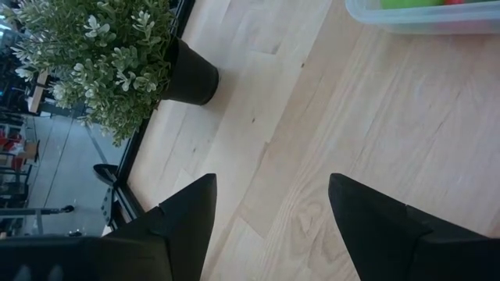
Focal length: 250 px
### How far must the end effector move forward until its tips are level with the bushy potted plant at (103, 44)?
A) 0.08 m
B) 0.15 m
B)

### do i go right to grab the bushy potted plant at (103, 44)?
A) Yes
B) No
B)

### From the end effector's own viewpoint, up or down to point at the bushy potted plant at (103, 44)?
A) up
B) down
A)

